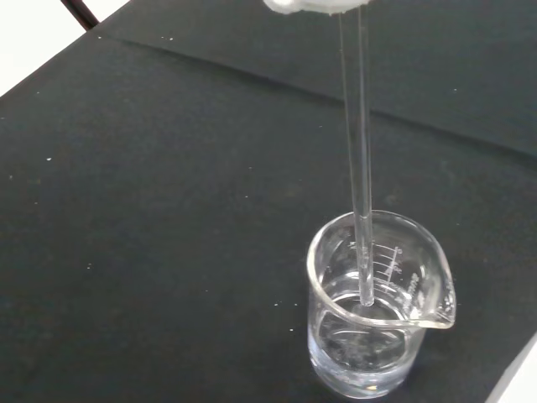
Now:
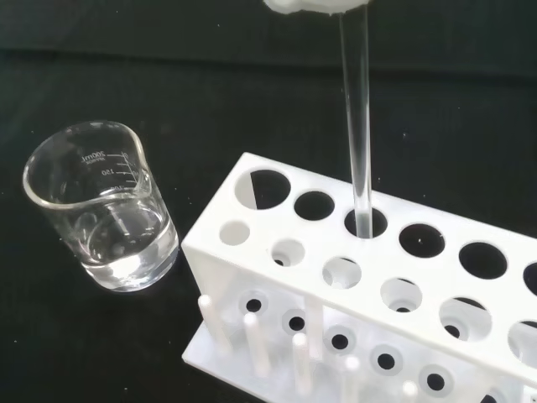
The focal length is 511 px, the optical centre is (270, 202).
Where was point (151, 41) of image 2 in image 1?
[379, 96]
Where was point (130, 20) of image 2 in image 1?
[356, 67]
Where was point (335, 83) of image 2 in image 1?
out of view
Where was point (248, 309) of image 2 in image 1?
out of view
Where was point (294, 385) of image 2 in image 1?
out of view
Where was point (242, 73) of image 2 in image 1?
[484, 157]
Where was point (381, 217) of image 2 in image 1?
out of view
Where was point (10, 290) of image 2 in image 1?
[220, 354]
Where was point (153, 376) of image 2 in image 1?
out of view
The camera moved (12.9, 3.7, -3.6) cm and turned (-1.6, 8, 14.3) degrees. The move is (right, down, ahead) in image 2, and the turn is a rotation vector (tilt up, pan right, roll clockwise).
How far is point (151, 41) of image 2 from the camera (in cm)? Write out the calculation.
In image 1: (379, 96)
Lens distortion: small
With the camera's turn undone = (379, 96) rotated by (1.6, -8, -14.3) degrees = (276, 68)
Parallax in x = 276 - 151 = 125 px
Pixels from centre = 276 - 270 = 6 px
Depth = (focal length * move right - pixels from centre * move ahead) / parallax = (511 * 12.9 - 6 * (-3.6)) / 125 = (6591.9 - (-21.6)) / 125 = 6613.5 / 125 = 52.9 cm
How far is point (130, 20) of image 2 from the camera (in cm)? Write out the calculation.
In image 1: (356, 67)
Lens distortion: small
With the camera's turn undone = (356, 67) rotated by (1.6, -8, -14.3) degrees = (247, 45)
Parallax in x = 247 - 130 = 117 px
Pixels from centre = 247 - 270 = -23 px
Depth = (focal length * move right - pixels from centre * move ahead) / parallax = (511 * 12.9 - (-23) * (-3.6)) / 117 = (6591.9 - 82.8) / 117 = 6509.1 / 117 = 55.6 cm
